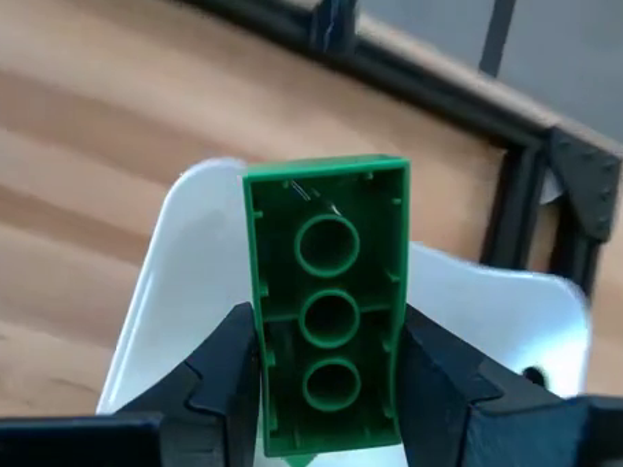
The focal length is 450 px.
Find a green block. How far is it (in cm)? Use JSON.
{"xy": [326, 204], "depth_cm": 9.1}
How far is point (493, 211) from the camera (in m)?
0.290
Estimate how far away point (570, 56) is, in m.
1.413
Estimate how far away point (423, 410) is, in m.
0.077
